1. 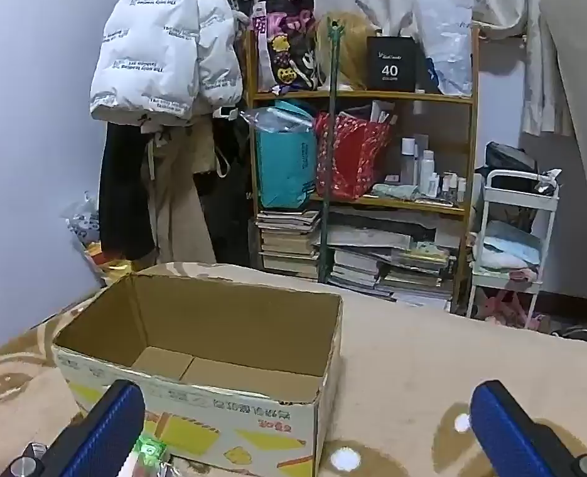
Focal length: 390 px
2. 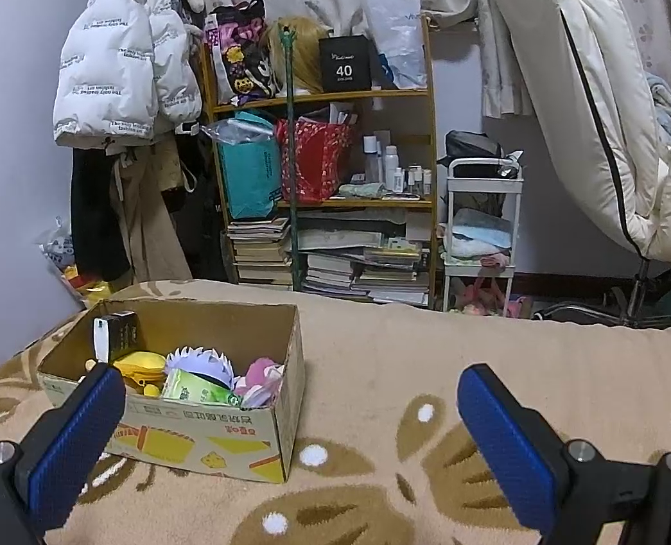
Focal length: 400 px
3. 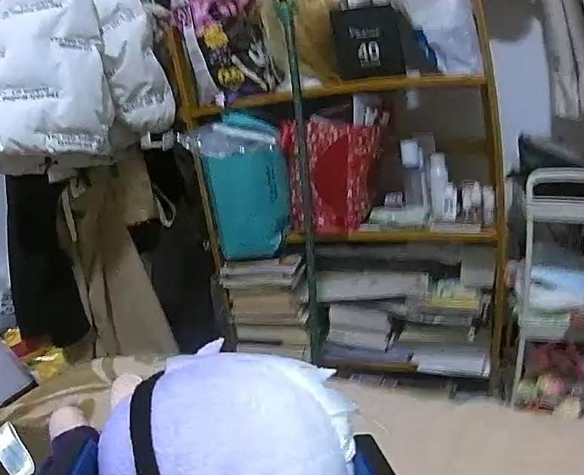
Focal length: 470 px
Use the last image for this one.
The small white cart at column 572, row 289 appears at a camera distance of 780 millimeters.
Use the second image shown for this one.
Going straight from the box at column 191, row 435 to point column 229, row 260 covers 1095 millimeters.
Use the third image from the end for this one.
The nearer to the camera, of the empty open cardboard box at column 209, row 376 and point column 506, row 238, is the empty open cardboard box at column 209, row 376.
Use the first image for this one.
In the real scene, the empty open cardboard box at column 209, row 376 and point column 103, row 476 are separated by 353 millimeters, point to point.
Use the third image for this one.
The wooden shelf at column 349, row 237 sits 1030 millimeters from the camera.
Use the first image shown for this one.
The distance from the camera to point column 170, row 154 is 1193 millimeters.
